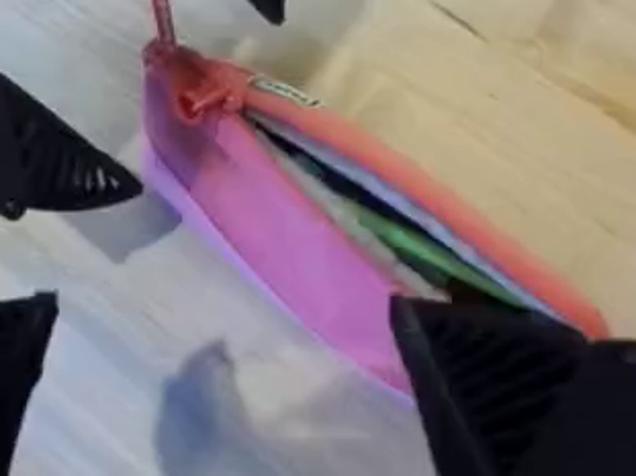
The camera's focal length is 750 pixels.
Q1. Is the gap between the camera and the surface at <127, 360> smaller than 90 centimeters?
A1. yes

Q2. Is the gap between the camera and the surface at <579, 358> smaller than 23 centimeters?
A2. yes

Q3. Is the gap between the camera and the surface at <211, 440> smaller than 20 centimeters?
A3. no

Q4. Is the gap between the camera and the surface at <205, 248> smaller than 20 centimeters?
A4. no

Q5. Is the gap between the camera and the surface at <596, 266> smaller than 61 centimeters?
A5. yes

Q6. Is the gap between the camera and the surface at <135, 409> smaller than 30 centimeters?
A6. no

